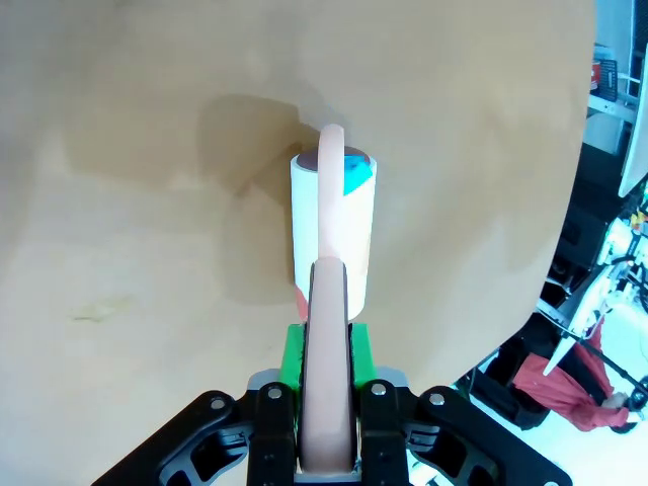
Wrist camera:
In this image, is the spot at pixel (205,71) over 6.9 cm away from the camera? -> Yes.
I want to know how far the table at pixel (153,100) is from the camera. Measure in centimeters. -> 15.2 cm.
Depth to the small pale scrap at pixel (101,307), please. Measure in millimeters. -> 181 mm.
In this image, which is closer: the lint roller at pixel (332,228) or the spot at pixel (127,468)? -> The spot at pixel (127,468).
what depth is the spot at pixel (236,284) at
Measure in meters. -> 0.228 m.
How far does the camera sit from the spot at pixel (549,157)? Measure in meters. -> 0.393 m.
